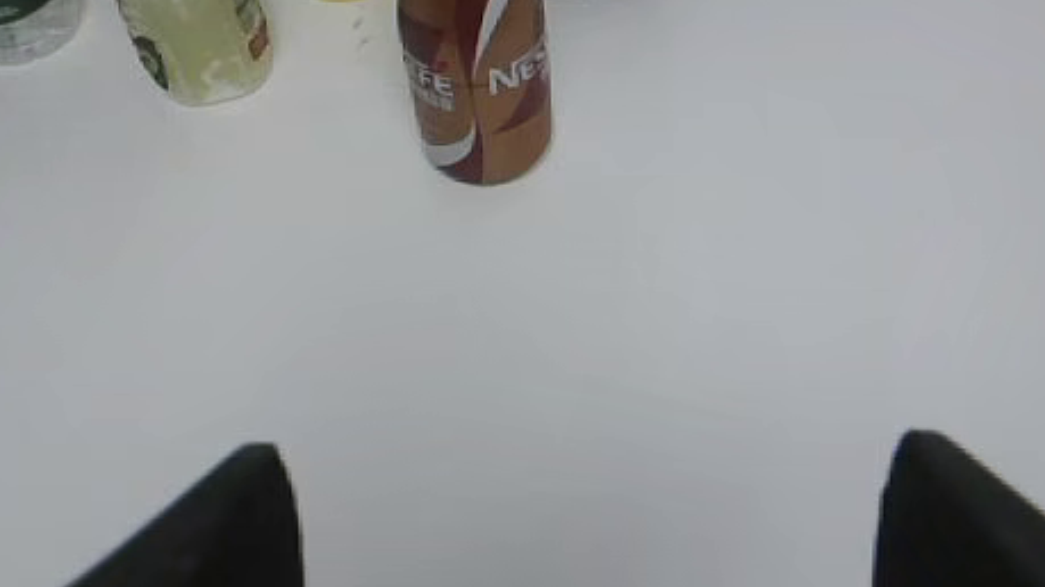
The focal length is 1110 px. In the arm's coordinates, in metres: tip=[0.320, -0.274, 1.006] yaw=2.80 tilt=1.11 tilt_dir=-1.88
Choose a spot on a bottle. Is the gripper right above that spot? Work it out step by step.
Bottle: pixel (472, 14)
Going straight down, the gripper lands: below the image
Error right in the image ≈ -0.046 m
Error up in the image ≈ 0.266 m
Image right, in the arm's axes = (cos(yaw), sin(yaw)) = (cos(2.80), sin(2.80)) = (-0.942, 0.335)
Image up, in the arm's axes = (-sin(yaw), cos(yaw)) = (-0.335, -0.942)
Move = error right * image right + error up * image up = -0.046 * (-0.942, 0.335) + 0.266 * (-0.335, -0.942) = (-0.046, -0.266) m
Goal = tip + move = (0.320, -0.274) + (-0.046, -0.266) = (0.274, -0.540) m
Length of the move = sqrt((-0.046)^2 + (-0.266)^2) = 0.270 m
Lined up (within 0.02 m)? 0.270 >= 0.02, so no
